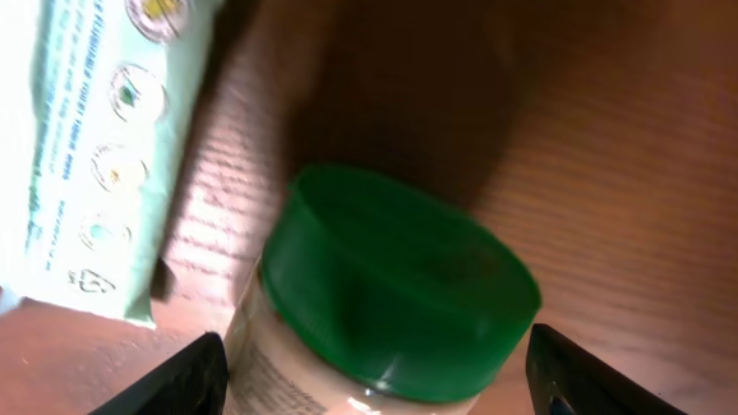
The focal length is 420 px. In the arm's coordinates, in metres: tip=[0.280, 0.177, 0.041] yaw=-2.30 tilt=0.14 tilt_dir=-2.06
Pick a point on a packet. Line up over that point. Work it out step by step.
Packet: pixel (79, 162)
Spot straight below the gripper: (368, 366)
Error right in the image: about -0.063 m
Error up in the image: about 0.043 m
Image right, in the arm's axes = (cos(yaw), sin(yaw)) = (cos(-2.30), sin(-2.30)) = (-0.666, -0.746)
Image up, in the arm's axes = (-sin(yaw), cos(yaw)) = (0.746, -0.666)
Move = error right * image right + error up * image up = -0.063 * (-0.666, -0.746) + 0.043 * (0.746, -0.666) = (0.074, 0.018) m
Target = tip + move = (0.280, 0.177) + (0.074, 0.018) = (0.354, 0.195) m
Distance to move = sqrt(0.074^2 + 0.018^2) = 0.076 m
Lined up to begin with (within 0.02 m)? 0.076 >= 0.02, so no
